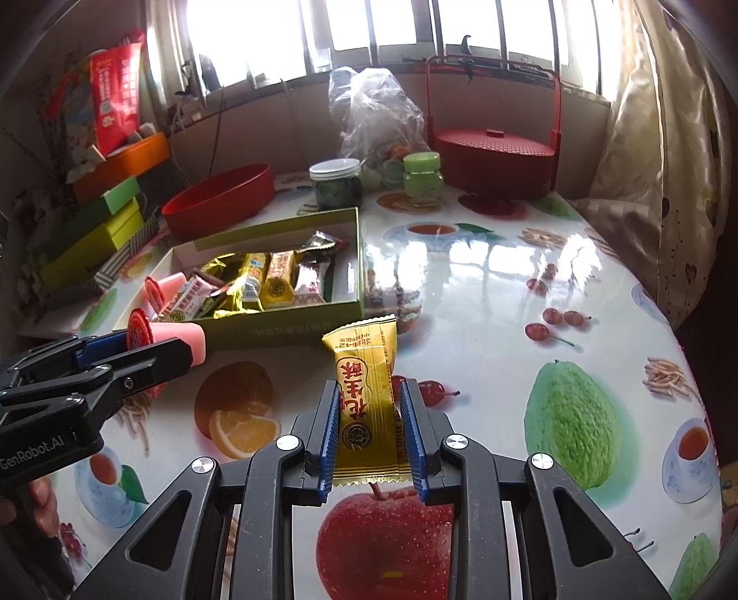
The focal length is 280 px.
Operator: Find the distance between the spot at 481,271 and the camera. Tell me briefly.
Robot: Around 24.2cm.
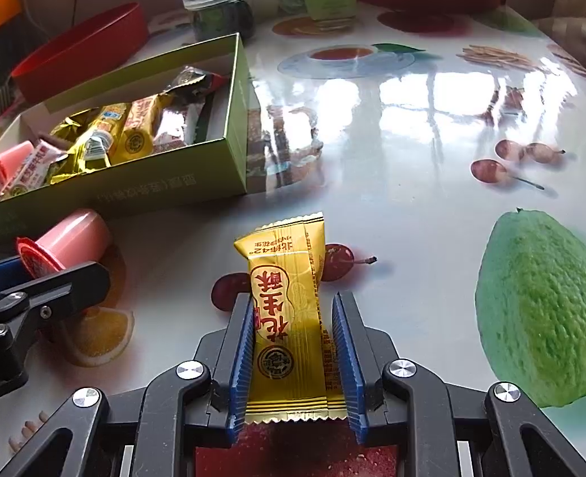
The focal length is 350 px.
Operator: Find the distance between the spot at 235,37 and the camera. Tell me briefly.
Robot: Around 23.9cm.
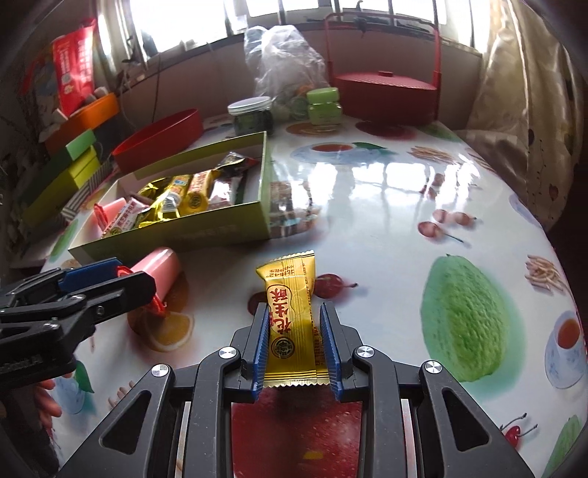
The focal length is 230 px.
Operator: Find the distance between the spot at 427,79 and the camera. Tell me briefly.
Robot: Around 40.0cm.
